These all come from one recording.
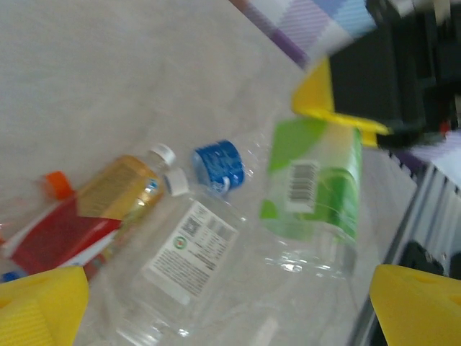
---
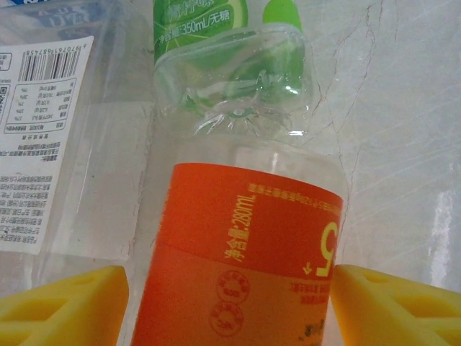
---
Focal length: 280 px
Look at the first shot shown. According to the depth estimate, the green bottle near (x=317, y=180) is 17.0 cm from the camera.
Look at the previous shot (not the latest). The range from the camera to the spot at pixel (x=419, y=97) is 15.4 cm.
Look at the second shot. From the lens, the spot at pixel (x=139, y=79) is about 16.7 cm away.
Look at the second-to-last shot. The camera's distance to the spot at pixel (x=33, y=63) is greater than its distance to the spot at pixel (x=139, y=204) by 8.5 cm.
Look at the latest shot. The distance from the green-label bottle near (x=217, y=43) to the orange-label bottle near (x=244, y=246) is 6.6 cm.
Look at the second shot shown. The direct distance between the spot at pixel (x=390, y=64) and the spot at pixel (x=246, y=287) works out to 12.9 cm.
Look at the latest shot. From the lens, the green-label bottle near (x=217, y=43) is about 9.3 cm away.
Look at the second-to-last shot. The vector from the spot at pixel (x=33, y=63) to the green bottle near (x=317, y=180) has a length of 39.1 cm.
